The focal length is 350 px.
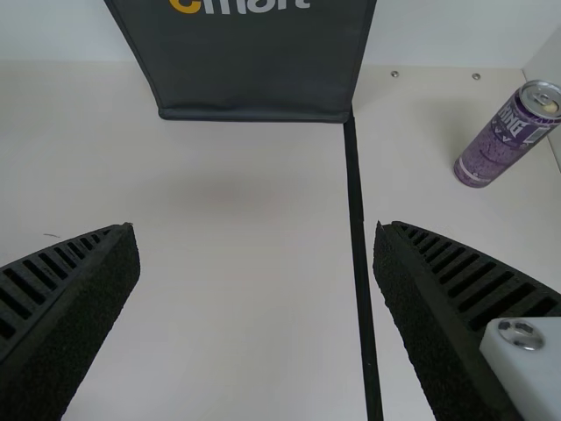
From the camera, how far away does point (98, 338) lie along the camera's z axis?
0.087m

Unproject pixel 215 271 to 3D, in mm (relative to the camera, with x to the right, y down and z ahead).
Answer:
(-84, 78, 437)

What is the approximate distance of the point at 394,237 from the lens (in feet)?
0.338

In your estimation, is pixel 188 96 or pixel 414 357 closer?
pixel 414 357

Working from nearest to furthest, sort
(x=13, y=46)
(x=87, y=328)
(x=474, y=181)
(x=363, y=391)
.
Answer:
1. (x=87, y=328)
2. (x=363, y=391)
3. (x=474, y=181)
4. (x=13, y=46)

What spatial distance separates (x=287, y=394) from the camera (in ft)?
1.247

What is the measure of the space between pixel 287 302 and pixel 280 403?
11.0 cm

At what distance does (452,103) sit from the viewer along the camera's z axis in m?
0.559

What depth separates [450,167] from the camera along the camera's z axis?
508 mm

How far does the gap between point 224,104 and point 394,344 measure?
40.2 centimetres

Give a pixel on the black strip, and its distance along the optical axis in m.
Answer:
[358, 229], 0.464 m

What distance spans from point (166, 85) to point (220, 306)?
311 millimetres

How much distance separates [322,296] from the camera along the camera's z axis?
42.6 cm

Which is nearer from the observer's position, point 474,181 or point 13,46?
point 474,181

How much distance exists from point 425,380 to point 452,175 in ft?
1.590

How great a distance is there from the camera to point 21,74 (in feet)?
1.889

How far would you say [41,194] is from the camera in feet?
1.578

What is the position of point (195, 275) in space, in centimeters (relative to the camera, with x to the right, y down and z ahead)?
(-10.9, 8.3, 43.5)

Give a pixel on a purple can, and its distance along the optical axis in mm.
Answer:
(504,139), 399 mm
